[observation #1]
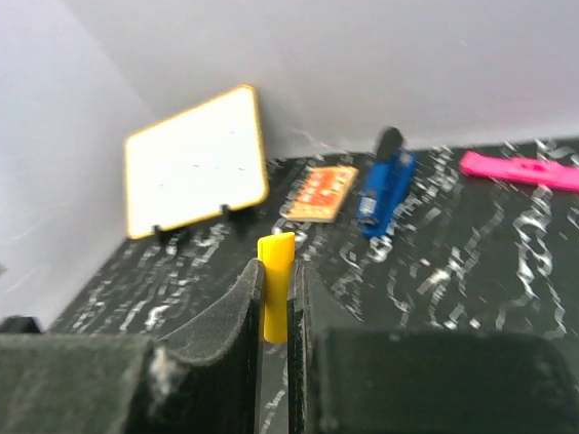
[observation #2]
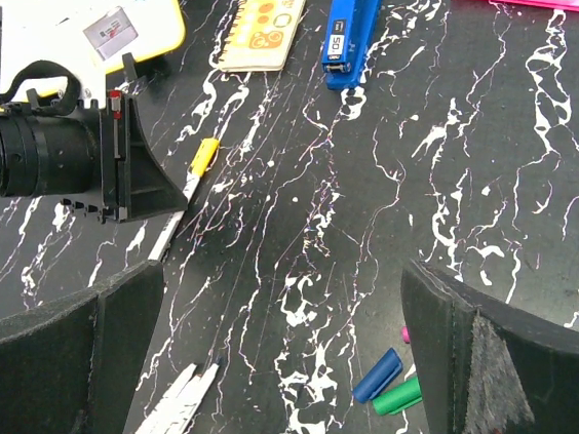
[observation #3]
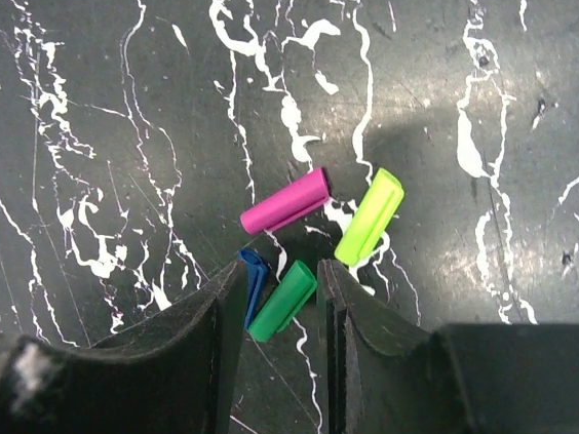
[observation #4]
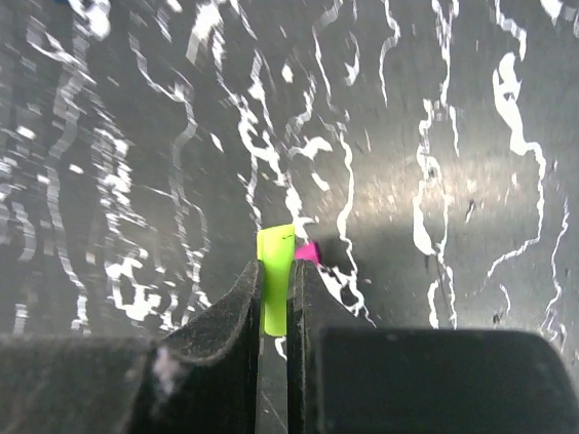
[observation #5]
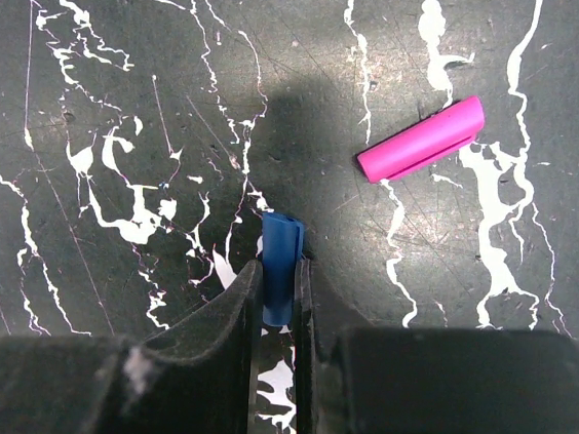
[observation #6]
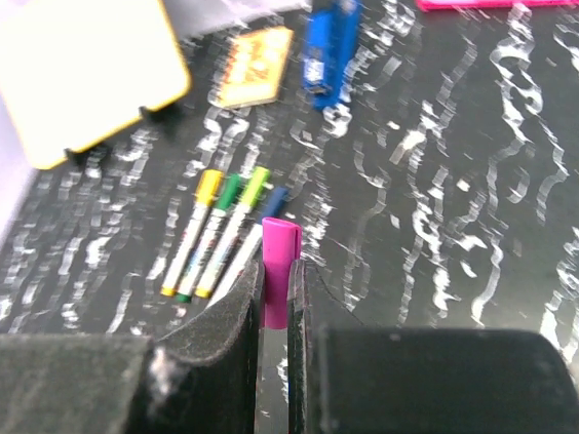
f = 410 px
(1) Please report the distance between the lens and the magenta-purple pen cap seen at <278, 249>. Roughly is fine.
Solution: about 142 mm
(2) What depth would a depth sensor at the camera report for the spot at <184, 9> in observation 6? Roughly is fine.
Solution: about 597 mm
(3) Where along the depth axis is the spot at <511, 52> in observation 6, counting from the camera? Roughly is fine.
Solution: about 336 mm
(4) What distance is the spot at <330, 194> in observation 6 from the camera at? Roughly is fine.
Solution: about 372 mm
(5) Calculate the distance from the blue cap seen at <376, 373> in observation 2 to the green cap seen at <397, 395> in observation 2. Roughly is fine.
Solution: about 19 mm
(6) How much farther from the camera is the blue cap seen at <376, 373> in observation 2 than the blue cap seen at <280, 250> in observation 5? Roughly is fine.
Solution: 128 mm
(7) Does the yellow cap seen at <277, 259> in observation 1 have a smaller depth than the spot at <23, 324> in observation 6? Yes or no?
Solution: yes
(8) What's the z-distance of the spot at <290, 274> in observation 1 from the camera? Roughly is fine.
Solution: about 145 mm
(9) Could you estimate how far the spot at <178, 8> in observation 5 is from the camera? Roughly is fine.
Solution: about 131 mm
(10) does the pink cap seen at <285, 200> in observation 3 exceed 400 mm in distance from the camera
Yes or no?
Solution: no
